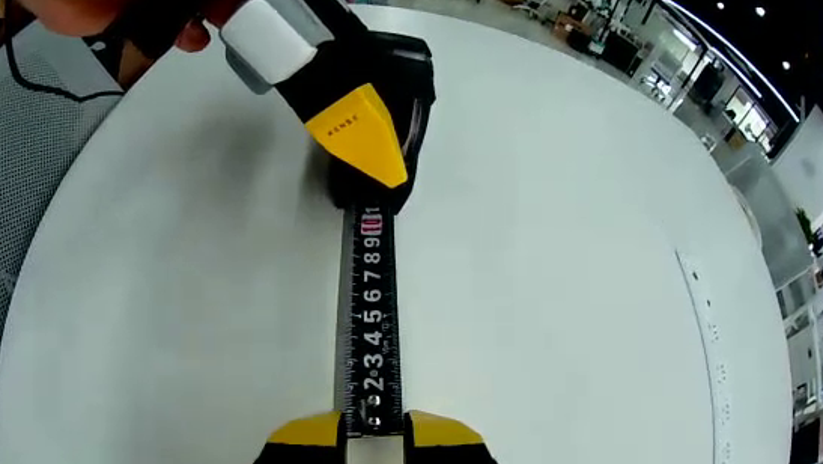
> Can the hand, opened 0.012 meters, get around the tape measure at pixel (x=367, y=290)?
no
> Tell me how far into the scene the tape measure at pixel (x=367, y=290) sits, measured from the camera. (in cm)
15
